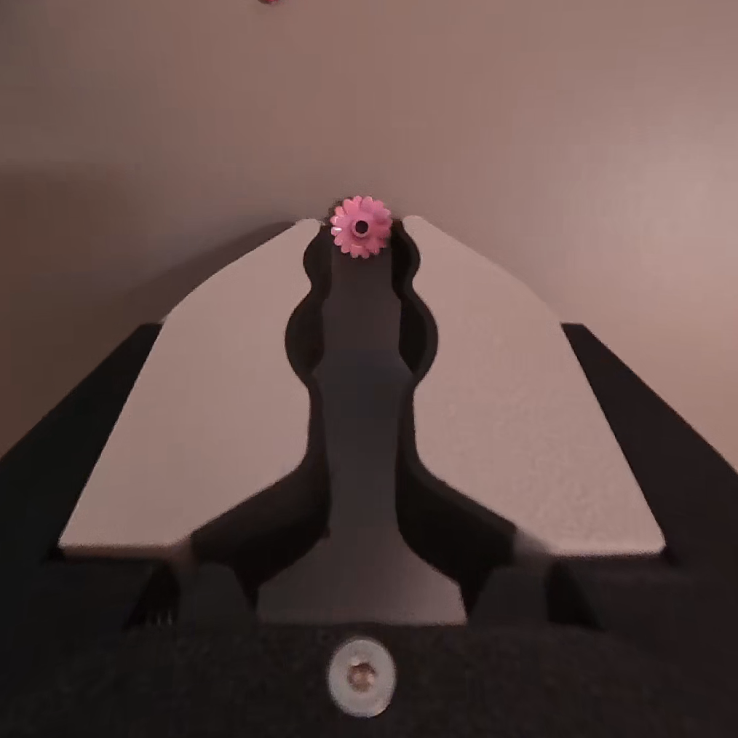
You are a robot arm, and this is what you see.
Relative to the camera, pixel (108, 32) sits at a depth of 13.2 centimetres.
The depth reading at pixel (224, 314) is 9.6 centimetres.
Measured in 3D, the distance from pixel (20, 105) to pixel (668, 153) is 16.3 centimetres.
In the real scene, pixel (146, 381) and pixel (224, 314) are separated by 1.8 centimetres, point to point.
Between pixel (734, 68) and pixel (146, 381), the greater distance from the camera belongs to pixel (734, 68).
